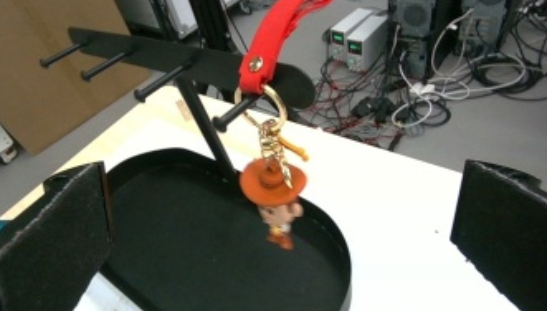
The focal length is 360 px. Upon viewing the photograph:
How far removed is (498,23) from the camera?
4.268ft

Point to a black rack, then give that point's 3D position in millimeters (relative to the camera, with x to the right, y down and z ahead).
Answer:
(182,53), at (-58, -65, 225)

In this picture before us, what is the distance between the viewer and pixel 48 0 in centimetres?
140.3

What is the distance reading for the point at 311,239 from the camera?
31.8cm

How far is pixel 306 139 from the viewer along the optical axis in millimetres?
436

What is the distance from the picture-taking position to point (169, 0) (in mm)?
1755

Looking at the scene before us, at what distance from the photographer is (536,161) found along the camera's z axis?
3.525 ft

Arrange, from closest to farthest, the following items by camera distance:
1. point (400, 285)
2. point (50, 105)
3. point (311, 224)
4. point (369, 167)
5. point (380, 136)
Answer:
1. point (400, 285)
2. point (311, 224)
3. point (369, 167)
4. point (380, 136)
5. point (50, 105)

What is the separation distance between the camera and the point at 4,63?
1362 millimetres

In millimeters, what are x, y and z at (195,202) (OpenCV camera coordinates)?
(-84, 51, 379)

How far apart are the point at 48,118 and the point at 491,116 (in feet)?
5.814

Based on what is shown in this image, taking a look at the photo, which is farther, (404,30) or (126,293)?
(404,30)

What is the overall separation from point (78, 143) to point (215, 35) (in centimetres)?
86.4

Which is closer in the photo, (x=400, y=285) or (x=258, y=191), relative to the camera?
(x=258, y=191)

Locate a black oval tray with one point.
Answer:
[342,285]

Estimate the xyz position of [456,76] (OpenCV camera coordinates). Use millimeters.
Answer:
(661, -284, 1364)

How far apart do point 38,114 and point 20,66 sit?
8.78 inches

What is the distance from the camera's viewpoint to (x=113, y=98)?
177.8 cm

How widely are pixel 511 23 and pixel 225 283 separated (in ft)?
4.927
